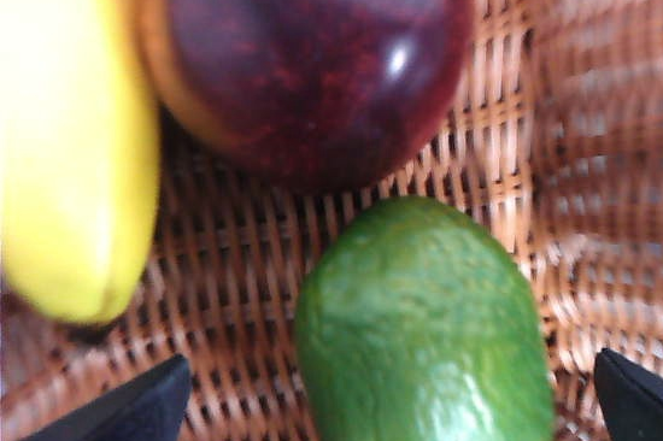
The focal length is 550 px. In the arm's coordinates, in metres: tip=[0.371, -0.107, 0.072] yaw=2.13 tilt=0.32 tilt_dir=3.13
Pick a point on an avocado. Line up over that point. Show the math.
Avocado: pixel (422, 357)
Going straight down, the gripper lands at: (399, 367)
Offset right in the image ≈ 0.001 m
Offset up in the image ≈ 0.009 m
Image right, in the arm's axes = (cos(yaw), sin(yaw)) = (cos(2.13), sin(2.13)) = (-0.531, 0.848)
Image up, in the arm's axes = (-sin(yaw), cos(yaw)) = (-0.848, -0.531)
Move = offset right × image right + offset up × image up = 0.001 × (-0.531, 0.848) + 0.009 × (-0.848, -0.531) = (-0.008, -0.004) m
Goal = tip + move = (0.371, -0.107) + (-0.008, -0.004) = (0.363, -0.111) m
Length of the move = √((-0.008)² + (-0.004)²) = 0.009 m
Lined up before moving (within 0.02 m)? 0.009 < 0.02, so yes
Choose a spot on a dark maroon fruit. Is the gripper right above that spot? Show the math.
Dark maroon fruit: pixel (315, 54)
Going straight down, the gripper lands at: (399, 367)
Offset right in the image ≈ -0.018 m
Offset up in the image ≈ 0.063 m
Image right, in the arm's axes = (cos(yaw), sin(yaw)) = (cos(2.13), sin(2.13)) = (-0.531, 0.848)
Image up, in the arm's axes = (-sin(yaw), cos(yaw)) = (-0.848, -0.531)
Move = offset right × image right + offset up × image up = -0.018 × (-0.531, 0.848) + 0.063 × (-0.848, -0.531) = (-0.044, -0.049) m
Goal = tip + move = (0.371, -0.107) + (-0.044, -0.049) = (0.327, -0.156) m
Length of the move = √((-0.044)² + (-0.049)²) = 0.066 m
Lined up (within 0.02 m)? 0.066 ≥ 0.02, so no
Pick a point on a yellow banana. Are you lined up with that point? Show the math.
Yellow banana: pixel (72, 127)
Going straight down, the gripper lands at: (399, 367)
Offset right in the image ≈ -0.063 m
Offset up in the image ≈ 0.051 m
Image right, in the arm's axes = (cos(yaw), sin(yaw)) = (cos(2.13), sin(2.13)) = (-0.531, 0.848)
Image up, in the arm's axes = (-sin(yaw), cos(yaw)) = (-0.848, -0.531)
Move = offset right × image right + offset up × image up = -0.063 × (-0.531, 0.848) + 0.051 × (-0.848, -0.531) = (-0.010, -0.081) m
Goal = tip + move = (0.371, -0.107) + (-0.010, -0.081) = (0.361, -0.188) m
Length of the move = √((-0.010)² + (-0.081)²) = 0.082 m
Lined up (within 0.02 m)? 0.082 ≥ 0.02, so no
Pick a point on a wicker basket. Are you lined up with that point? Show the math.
Wicker basket: pixel (639, 163)
Going straight down, the gripper lands at: (399, 367)
Offset right in the image ≈ 0.066 m
Offset up in the image ≈ 0.045 m
Image right, in the arm's axes = (cos(yaw), sin(yaw)) = (cos(2.13), sin(2.13)) = (-0.531, 0.848)
Image up, in the arm's axes = (-sin(yaw), cos(yaw)) = (-0.848, -0.531)
Move = offset right × image right + offset up × image up = 0.066 × (-0.531, 0.848) + 0.045 × (-0.848, -0.531) = (-0.073, 0.032) m
Goal = tip + move = (0.371, -0.107) + (-0.073, 0.032) = (0.298, -0.075) m
Length of the move = √((-0.073)² + 0.032²) = 0.080 m
Lined up (within 0.02 m)? 0.080 ≥ 0.02, so no
